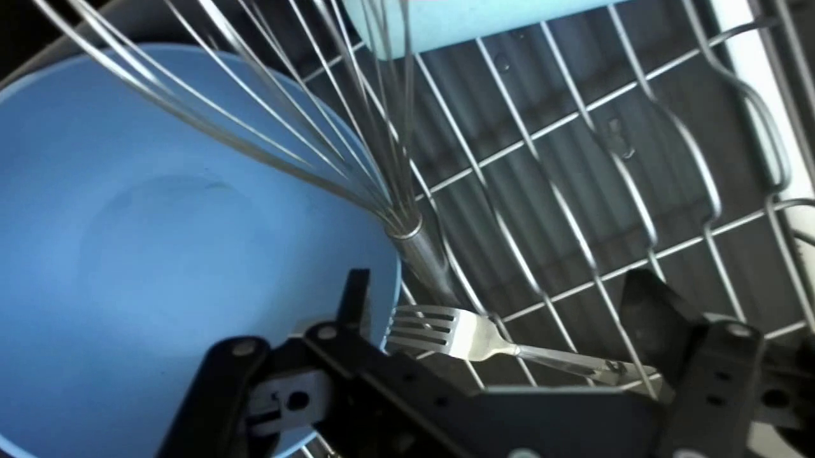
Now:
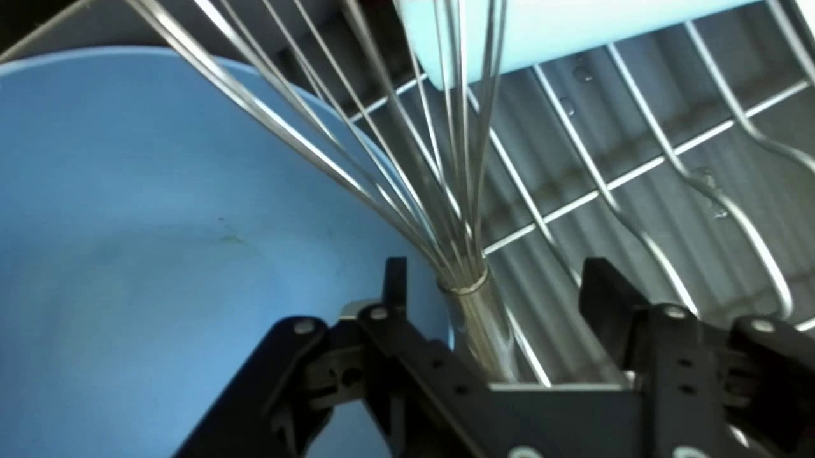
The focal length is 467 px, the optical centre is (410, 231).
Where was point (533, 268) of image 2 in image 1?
[472, 202]
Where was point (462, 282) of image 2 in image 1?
[401, 232]
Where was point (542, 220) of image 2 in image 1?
[477, 165]
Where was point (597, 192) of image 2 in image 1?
[523, 141]
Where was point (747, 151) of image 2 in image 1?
[650, 105]
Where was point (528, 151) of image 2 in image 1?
[470, 103]
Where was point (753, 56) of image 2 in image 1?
[662, 21]
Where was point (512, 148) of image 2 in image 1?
[456, 100]
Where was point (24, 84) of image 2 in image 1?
[40, 87]
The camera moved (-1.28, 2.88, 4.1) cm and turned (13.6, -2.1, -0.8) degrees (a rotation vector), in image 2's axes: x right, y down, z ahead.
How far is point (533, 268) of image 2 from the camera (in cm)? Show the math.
Same point in image 1: (472, 202)
Lens distortion: small
Corrected for the turn = (472, 202) rotated by (-13.6, 2.1, 0.8) degrees = (490, 315)
Disparity in y = 315 − 268 = 47 px
Pixels from centre = 315 − 231 = 84 px
Depth = (focal length × move down − pixels from centre × move ahead) / disparity = (467 × 2.88 − 84 × 4.1) / 47 = (1344.96 − 344.4) / 47 = 1000.56 / 47 = 21.3 cm
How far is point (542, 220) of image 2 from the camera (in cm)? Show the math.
Same point in image 1: (477, 165)
Lens distortion: small
Corrected for the turn = (477, 165) rotated by (-13.6, 2.1, 0.8) degrees = (494, 277)
Disparity in y = 277 − 220 = 57 px
Pixels from centre = 277 − 231 = 46 px
Depth = (focal length × move down − pixels from centre × move ahead) / disparity = (467 × 2.88 − 46 × 4.1) / 57 = (1344.96 − 188.6) / 57 = 1156.36 / 57 = 20.3 cm
